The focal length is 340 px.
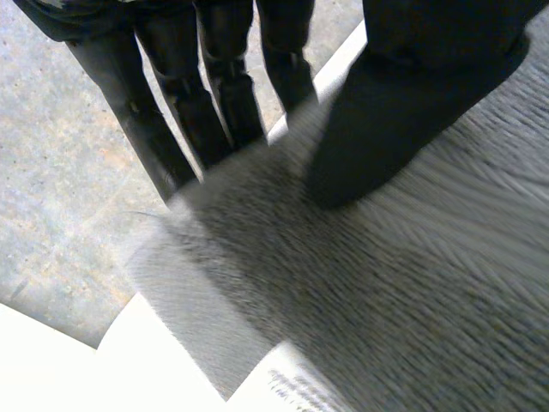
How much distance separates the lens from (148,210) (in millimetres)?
517

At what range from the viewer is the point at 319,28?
554mm

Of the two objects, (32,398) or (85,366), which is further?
(85,366)

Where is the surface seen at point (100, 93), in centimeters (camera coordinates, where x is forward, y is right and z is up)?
(46.6, -24.4, 16.2)

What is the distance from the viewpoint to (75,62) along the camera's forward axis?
44.9 cm

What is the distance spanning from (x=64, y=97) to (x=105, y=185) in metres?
0.13

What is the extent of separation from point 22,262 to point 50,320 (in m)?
0.10

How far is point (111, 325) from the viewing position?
1.719 feet

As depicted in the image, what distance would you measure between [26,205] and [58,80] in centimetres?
17.7

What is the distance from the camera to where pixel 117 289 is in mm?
523

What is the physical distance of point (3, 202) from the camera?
452mm

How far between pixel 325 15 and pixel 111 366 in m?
0.60

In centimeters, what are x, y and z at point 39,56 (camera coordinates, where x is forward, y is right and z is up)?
(43.5, -30.7, 19.9)

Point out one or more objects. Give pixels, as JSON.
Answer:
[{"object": "white label", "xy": [296, 388]}]

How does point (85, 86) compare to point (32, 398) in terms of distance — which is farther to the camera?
point (85, 86)

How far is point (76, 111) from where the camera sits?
46.0 centimetres

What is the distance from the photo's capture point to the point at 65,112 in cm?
45.6
